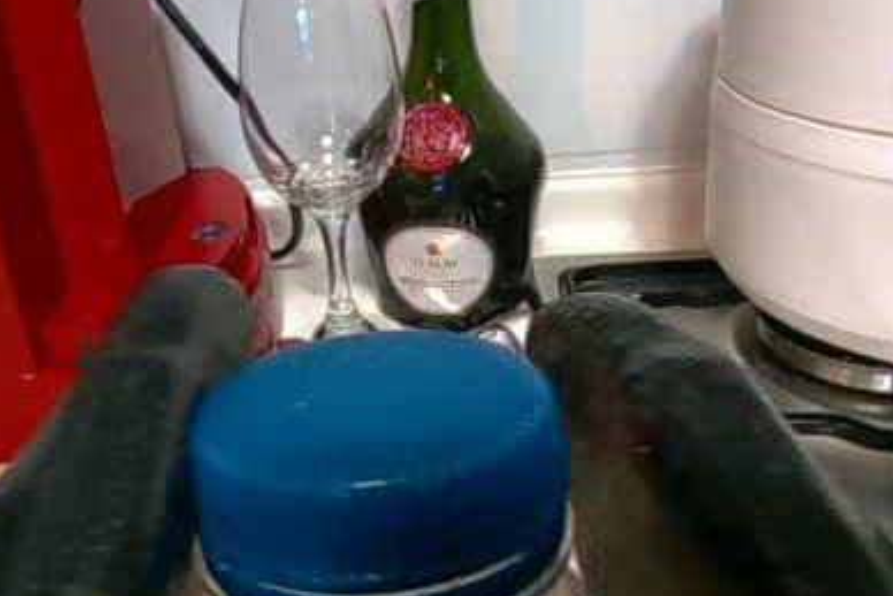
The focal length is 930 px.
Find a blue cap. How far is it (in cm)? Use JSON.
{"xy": [378, 479], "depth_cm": 6.6}
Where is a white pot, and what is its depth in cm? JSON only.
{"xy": [884, 146], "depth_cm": 31.1}
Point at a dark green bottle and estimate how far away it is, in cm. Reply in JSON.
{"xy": [445, 155], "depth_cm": 45.1}
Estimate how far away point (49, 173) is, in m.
0.415
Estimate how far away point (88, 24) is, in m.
0.408
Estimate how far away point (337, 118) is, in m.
0.430
